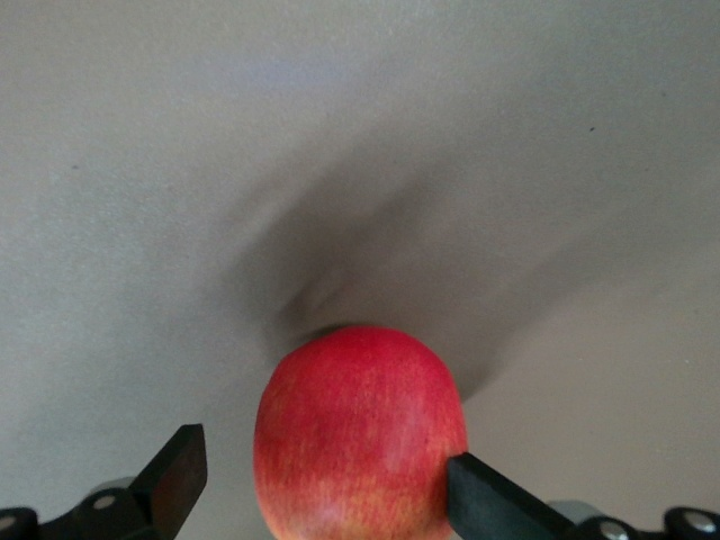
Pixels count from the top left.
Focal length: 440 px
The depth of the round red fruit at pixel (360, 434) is 12.8 cm.
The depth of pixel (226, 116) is 14.2 cm.
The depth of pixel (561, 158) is 15.4 cm.
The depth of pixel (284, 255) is 16.2 cm.
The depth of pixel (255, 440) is 14.5 cm.
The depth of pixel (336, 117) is 14.4 cm.
